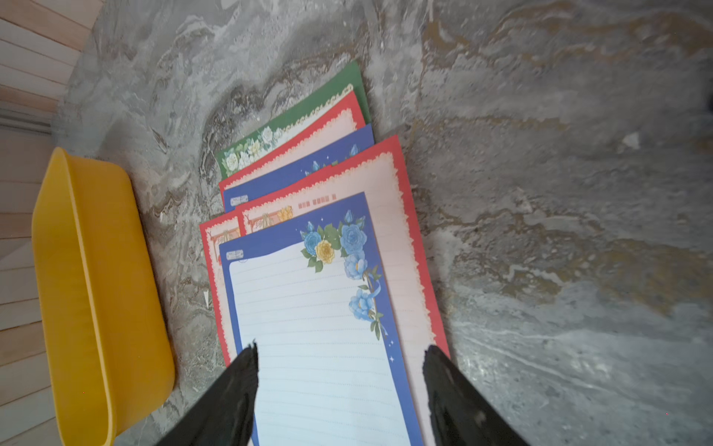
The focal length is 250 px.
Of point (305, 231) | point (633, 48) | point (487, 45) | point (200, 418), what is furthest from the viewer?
point (305, 231)

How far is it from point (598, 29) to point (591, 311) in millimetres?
120

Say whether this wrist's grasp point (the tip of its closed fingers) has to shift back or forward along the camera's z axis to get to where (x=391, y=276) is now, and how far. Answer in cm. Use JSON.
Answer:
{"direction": "forward", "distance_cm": 7.0}

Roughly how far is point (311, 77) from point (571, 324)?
0.711ft

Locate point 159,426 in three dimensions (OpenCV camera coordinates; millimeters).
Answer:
(-257, 272, 351)

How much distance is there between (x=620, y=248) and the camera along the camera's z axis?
0.111 meters

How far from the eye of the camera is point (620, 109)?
0.361 ft

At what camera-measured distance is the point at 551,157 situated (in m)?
0.123

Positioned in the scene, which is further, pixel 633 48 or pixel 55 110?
pixel 55 110

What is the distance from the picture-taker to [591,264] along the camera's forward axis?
0.116 m

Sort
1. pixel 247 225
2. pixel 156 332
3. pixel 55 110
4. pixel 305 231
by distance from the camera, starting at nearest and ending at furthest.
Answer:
pixel 305 231, pixel 247 225, pixel 156 332, pixel 55 110

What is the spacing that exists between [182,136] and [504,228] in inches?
13.34

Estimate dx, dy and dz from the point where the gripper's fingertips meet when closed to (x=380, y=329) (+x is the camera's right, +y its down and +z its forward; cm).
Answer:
(2.5, 2.0, 7.5)

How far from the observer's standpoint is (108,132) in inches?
16.66

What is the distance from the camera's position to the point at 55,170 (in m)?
0.349

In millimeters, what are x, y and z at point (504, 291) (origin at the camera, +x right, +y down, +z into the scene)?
(87, 36, 134)

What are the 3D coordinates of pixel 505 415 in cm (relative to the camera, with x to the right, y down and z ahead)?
(8.9, 9.9, 13.5)

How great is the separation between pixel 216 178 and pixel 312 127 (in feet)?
0.438

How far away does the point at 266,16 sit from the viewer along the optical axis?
8.70 inches

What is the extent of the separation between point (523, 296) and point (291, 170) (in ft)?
0.578

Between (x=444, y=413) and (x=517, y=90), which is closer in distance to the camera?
(x=444, y=413)

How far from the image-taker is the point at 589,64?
0.115m

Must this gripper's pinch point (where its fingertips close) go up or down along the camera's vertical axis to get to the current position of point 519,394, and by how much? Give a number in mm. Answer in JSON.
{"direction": "down", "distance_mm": 35}

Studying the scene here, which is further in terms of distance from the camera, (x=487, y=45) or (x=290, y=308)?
(x=290, y=308)

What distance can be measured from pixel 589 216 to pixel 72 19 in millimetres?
754

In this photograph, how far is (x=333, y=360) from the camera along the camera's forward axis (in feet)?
0.631

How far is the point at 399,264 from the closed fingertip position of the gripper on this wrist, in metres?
0.079
